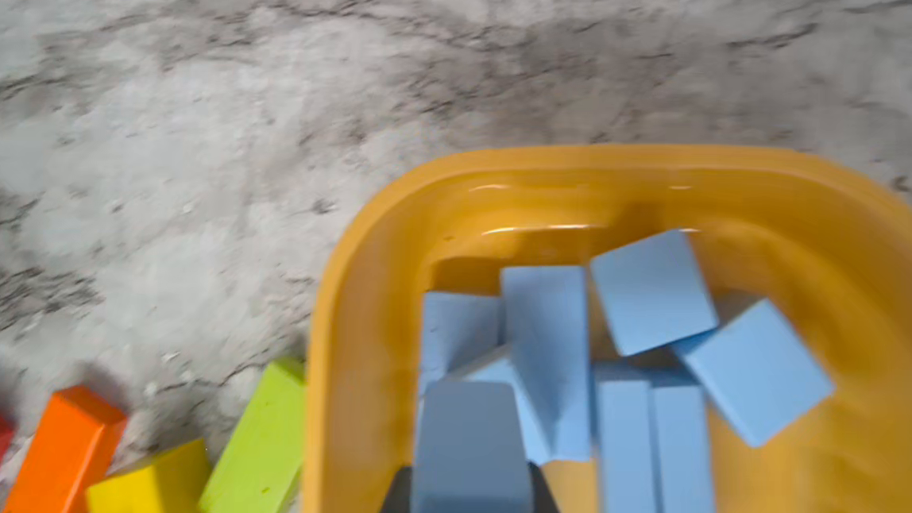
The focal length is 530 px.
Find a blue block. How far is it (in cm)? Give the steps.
Location: (755, 367)
Edge pixels: (711, 400), (797, 336)
Size in the image = √((797 − 711)² + (400 − 336)²) = 107 px
True size ≈ 3.1 cm
Depth = focal length × true size ÷ size in the image = 530 × 3.1 ÷ 107 = 15.4 cm
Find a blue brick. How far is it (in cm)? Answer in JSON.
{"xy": [543, 291], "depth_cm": 18.7}
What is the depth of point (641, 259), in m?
0.166
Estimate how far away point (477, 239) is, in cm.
20.7
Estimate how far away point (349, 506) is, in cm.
16.1
